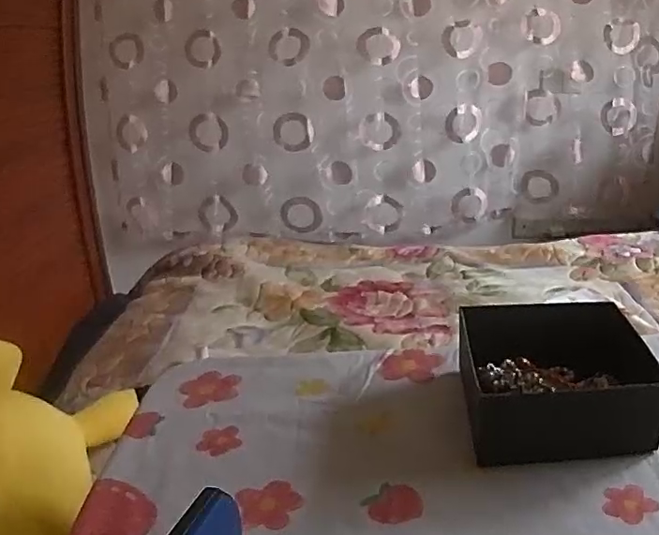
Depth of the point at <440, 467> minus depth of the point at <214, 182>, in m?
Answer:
-1.87 meters
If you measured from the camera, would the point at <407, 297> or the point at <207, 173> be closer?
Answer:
The point at <407, 297>
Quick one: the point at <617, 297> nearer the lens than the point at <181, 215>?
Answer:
Yes
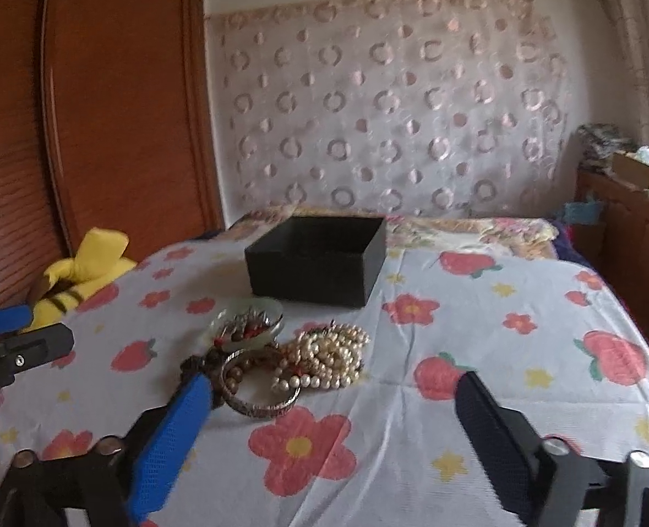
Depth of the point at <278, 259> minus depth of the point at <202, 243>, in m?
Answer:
-0.23 meters
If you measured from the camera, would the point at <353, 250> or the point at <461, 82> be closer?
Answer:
The point at <353, 250>
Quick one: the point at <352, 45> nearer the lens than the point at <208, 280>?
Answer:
No
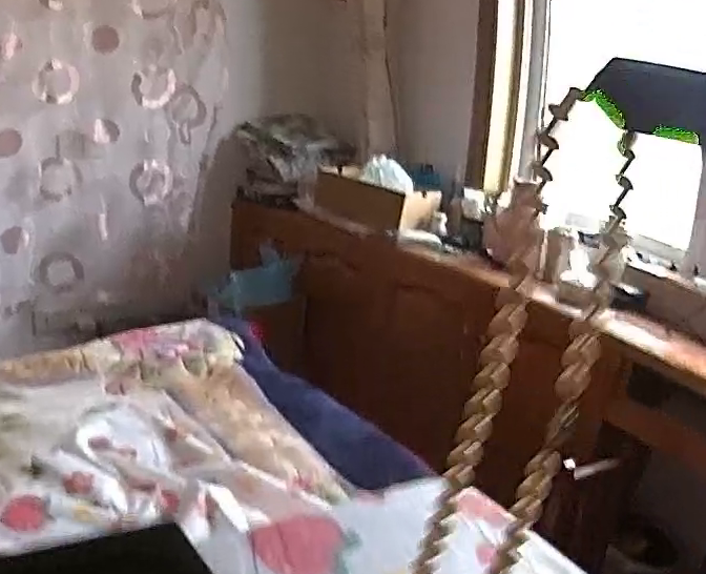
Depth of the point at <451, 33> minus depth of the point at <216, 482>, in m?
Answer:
1.20 meters
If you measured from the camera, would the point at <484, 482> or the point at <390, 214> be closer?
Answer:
The point at <484, 482>
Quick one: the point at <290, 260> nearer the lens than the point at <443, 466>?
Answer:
No
